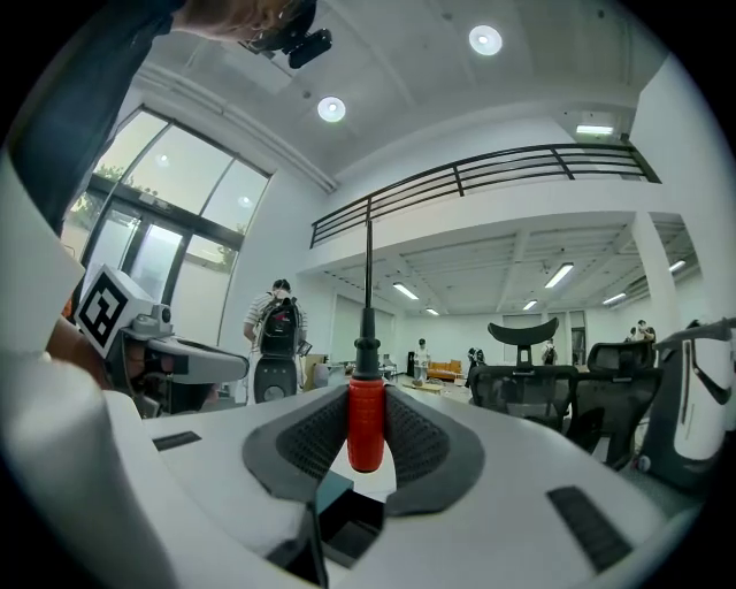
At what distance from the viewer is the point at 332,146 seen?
10.847 ft

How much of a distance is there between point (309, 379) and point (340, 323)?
152.2 centimetres

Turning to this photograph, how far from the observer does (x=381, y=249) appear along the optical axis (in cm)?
238.6

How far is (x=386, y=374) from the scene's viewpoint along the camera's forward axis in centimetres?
585.4

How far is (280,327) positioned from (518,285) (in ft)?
14.926

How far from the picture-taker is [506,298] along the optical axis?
3.946m

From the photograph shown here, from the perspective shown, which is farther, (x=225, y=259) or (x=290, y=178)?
(x=290, y=178)

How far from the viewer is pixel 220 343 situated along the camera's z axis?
2161 mm

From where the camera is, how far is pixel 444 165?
2119 millimetres

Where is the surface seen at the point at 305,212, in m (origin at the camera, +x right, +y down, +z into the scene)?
(-1.414, -1.882, 3.551)

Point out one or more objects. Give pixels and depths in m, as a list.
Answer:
- screwdriver (366, 421): 0.084 m

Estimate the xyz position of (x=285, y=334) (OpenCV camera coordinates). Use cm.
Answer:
(-65.1, 30.1, 127.7)

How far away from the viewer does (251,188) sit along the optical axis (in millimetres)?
2760

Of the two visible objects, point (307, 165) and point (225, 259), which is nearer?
point (225, 259)

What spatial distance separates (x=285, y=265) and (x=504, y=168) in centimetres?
391.9

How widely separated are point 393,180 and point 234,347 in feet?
12.960

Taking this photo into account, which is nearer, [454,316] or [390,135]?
[390,135]

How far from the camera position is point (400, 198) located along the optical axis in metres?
2.533
